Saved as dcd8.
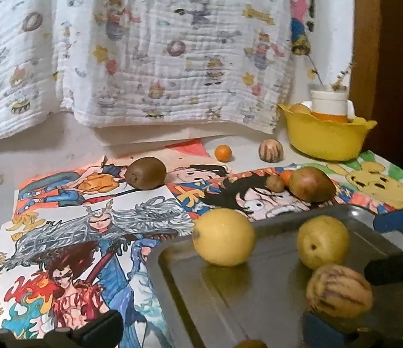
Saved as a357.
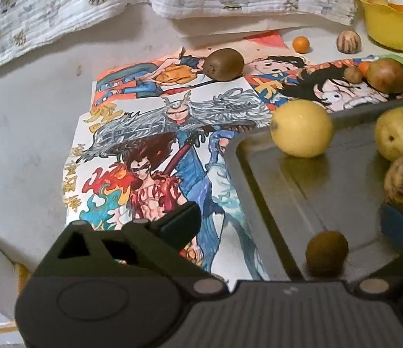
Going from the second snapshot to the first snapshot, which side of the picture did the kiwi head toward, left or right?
Left.

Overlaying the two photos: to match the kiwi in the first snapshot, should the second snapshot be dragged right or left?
Left.

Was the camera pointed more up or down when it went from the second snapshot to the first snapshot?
Up.

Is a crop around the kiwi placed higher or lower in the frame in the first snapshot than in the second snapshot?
Lower.

